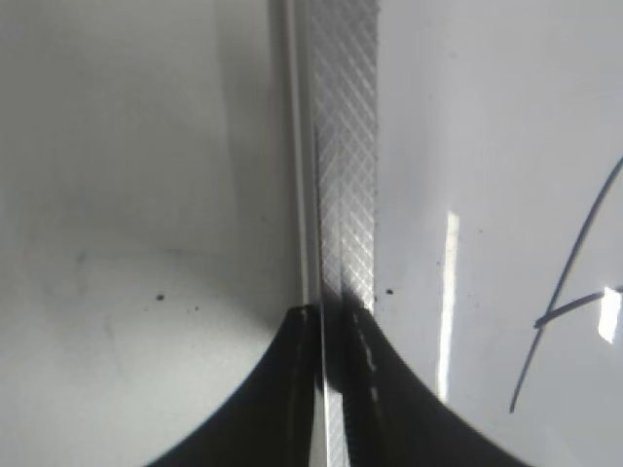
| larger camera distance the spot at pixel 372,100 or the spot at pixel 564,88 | the spot at pixel 564,88 |
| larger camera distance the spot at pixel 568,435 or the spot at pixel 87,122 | the spot at pixel 568,435 |
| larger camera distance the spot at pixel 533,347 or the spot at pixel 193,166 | the spot at pixel 533,347 |
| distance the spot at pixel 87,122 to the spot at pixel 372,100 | 55 millimeters |
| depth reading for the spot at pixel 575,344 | 150 millimeters |
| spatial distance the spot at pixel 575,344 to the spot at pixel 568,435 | 38 millimeters |
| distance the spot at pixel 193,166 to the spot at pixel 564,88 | 91 millimeters |
